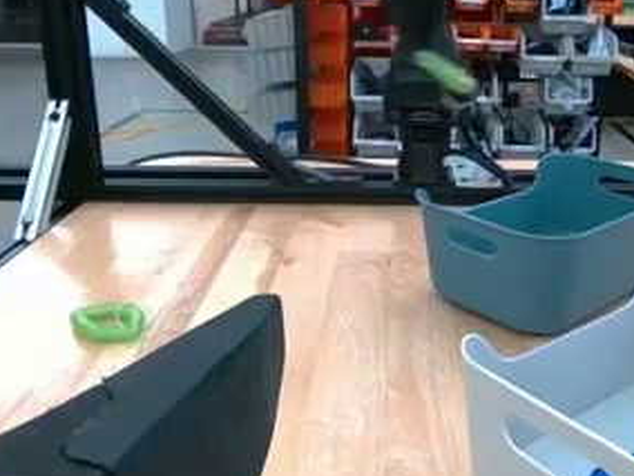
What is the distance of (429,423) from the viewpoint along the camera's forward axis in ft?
1.311

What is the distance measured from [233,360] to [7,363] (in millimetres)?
443

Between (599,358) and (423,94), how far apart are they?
0.375 m

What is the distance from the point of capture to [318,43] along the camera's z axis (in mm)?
2667

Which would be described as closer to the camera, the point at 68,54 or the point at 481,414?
the point at 481,414

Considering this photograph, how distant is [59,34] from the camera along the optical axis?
28.38 inches

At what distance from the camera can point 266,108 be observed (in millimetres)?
2929

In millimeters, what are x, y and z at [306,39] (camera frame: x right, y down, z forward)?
(-31, -749, 2683)

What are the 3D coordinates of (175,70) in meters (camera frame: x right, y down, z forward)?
(-0.138, -0.167, 0.726)

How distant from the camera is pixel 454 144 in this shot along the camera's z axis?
2.467 feet

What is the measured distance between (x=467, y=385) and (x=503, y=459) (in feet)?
0.115

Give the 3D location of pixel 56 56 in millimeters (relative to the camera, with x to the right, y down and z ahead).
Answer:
(-252, -179, 730)

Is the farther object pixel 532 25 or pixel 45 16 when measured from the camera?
pixel 532 25

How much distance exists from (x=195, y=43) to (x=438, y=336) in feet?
15.678

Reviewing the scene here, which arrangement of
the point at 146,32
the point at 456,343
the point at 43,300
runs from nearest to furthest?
the point at 456,343 < the point at 43,300 < the point at 146,32

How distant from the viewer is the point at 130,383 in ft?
0.255

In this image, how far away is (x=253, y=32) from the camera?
2.872m

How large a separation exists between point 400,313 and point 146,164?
441 millimetres

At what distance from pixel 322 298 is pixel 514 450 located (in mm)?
263

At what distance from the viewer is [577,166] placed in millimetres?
606

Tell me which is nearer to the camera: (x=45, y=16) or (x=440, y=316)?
(x=440, y=316)

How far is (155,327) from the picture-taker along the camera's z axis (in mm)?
519

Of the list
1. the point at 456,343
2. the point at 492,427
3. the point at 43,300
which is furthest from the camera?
the point at 43,300
